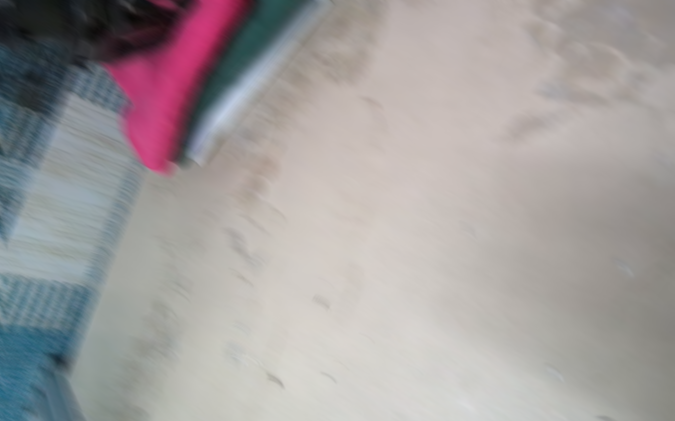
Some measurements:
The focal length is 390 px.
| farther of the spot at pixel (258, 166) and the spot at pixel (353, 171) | spot at pixel (258, 166) |
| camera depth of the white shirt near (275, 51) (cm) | 40.9 |
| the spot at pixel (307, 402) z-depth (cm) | 25.6 |
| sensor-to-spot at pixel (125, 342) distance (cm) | 48.2 |
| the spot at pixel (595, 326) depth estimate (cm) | 14.8 |
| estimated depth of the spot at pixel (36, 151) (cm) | 61.5 |
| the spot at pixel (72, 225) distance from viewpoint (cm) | 65.0 |
